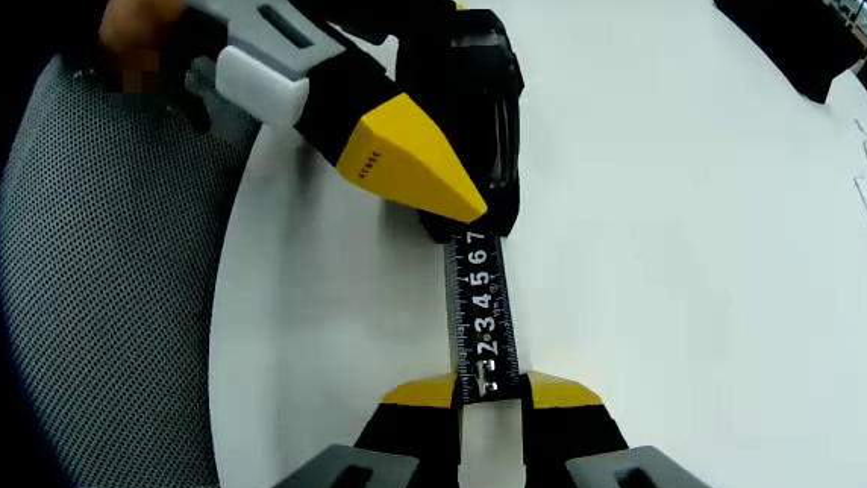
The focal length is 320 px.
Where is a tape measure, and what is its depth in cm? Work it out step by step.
Pixel: (478, 297)
Endpoints: (449, 320), (510, 312)
Apparent span = sqrt((510 - 449)^2 + (320 - 312)^2) = 62 px
Physical span ≈ 2.5 cm
Distance from the camera = focal length * physical span / apparent span = 320 * 2.5 / 62 = 12.9 cm
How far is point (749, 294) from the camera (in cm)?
13.3
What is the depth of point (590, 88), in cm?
20.4
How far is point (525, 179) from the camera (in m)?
0.170
